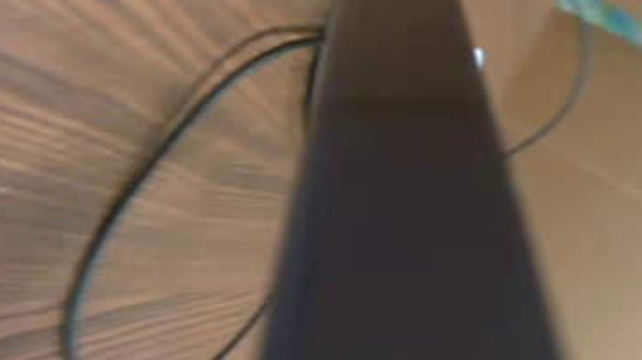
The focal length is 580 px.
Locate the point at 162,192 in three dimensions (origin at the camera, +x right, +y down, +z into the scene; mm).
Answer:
(-76, 6, 296)

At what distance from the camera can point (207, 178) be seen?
32.3 cm

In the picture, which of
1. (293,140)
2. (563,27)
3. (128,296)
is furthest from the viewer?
(563,27)

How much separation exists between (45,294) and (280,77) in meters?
0.158

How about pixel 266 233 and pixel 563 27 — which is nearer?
pixel 266 233

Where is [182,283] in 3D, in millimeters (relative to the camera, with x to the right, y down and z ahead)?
(-82, 62, 358)

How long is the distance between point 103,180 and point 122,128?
2.4 centimetres

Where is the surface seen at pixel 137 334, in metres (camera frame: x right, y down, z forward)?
(-0.103, 0.088, 0.344)

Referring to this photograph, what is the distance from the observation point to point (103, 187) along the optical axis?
0.258m

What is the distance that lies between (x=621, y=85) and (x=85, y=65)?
2.975 feet

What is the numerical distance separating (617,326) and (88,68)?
0.874 metres

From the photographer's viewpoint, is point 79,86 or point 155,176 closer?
point 79,86

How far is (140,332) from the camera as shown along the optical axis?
1.137 feet

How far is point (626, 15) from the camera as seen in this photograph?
0.867m

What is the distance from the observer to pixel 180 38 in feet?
0.819

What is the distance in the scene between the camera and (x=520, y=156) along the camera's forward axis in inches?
37.22

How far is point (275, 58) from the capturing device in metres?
0.311

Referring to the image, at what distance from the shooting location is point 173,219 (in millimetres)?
316

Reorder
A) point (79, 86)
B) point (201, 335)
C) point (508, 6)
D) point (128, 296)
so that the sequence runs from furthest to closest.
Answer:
point (508, 6), point (201, 335), point (128, 296), point (79, 86)

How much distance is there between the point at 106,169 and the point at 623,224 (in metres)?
0.842

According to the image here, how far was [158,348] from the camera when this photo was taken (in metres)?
0.376

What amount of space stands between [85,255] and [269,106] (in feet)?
0.411

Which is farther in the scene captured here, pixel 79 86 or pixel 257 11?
pixel 257 11
